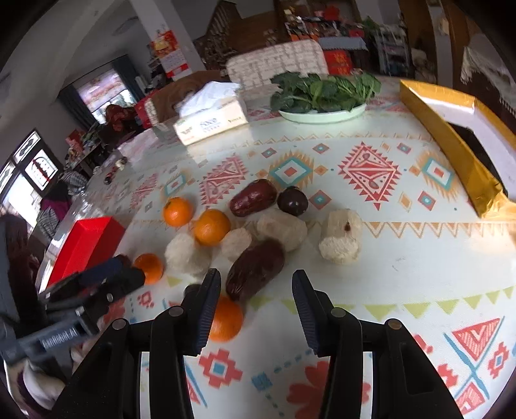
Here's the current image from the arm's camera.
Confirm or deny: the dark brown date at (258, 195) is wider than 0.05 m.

No.

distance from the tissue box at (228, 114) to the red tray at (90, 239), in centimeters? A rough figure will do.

About 38 cm.

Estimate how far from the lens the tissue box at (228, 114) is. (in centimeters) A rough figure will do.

About 33 cm.

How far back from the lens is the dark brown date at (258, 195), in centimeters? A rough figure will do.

About 18 cm.

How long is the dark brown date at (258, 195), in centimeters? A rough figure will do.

About 5 cm.

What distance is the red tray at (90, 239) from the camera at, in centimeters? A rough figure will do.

About 31 cm.

